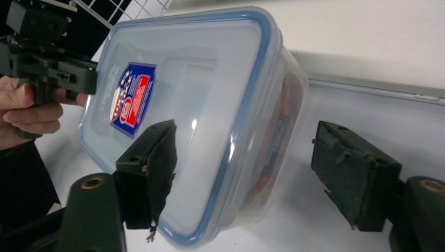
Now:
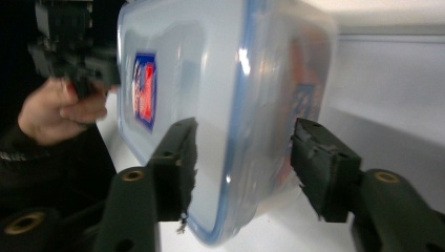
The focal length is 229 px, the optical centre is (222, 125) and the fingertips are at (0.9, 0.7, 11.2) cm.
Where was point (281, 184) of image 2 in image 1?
[253, 200]
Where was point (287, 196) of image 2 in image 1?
[253, 215]
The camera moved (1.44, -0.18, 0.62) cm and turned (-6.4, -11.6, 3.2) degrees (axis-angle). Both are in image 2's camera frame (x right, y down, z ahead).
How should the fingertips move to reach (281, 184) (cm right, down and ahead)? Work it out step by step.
Same point in image 1: (253, 200)
Lens distortion: small
With the camera's turn undone = (253, 200) rotated by (6.4, 11.6, -3.2) degrees = (304, 172)
Shift in x = 304 - 281 = 23 px
Pixels from centre = 304 - 222 = 82 px
Depth = (focal length * move right - pixels from centre * move ahead) / shift = (229 * 1.44 - 82 * 0.62) / 23 = (329.76 - 50.84) / 23 = 278.92 / 23 = 12.1 cm
Right of the camera = (x - centre x) * depth / focal length = (281 - 222) * 12.1 / 229 = 3.1 cm
Down from the camera = (y - centre y) * depth / focal length = (184 - 125) * 12.1 / 229 = 3.1 cm
From the fingertips = (right, down, depth) - fingertips = (3.1, 3.1, 12.1) - (0.9, 0.7, 11.2) = (2.2, 2.4, 0.9) cm
Would closing now pinch that exact spot? no
